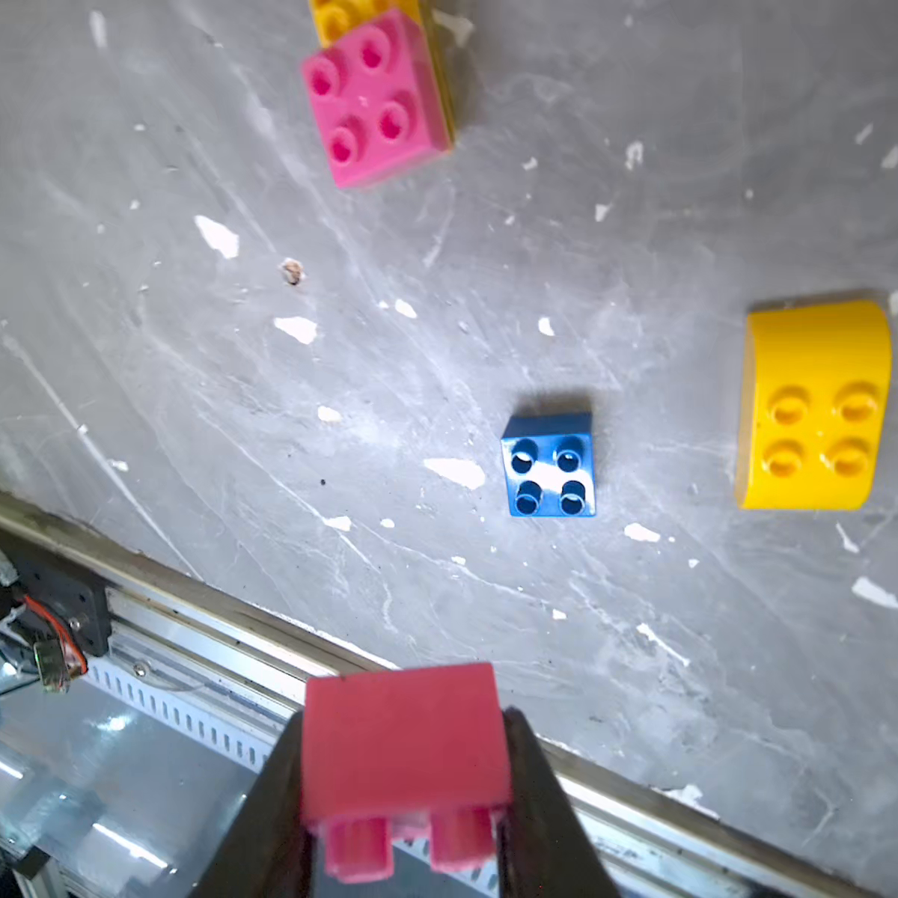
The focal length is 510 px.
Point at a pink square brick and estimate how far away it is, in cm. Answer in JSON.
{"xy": [402, 747], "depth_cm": 7.5}
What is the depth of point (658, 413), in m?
0.18
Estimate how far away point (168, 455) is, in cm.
27.7
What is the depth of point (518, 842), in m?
0.07
